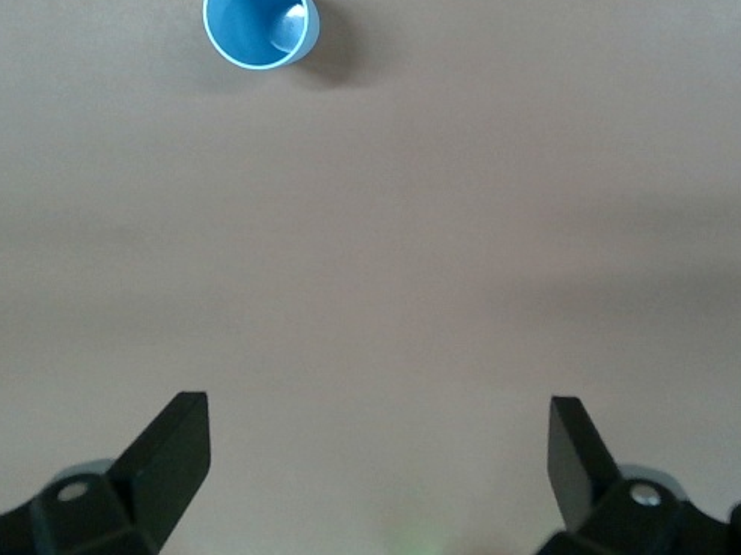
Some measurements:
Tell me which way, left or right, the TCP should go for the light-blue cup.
Left
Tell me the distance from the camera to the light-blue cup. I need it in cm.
51.6 centimetres
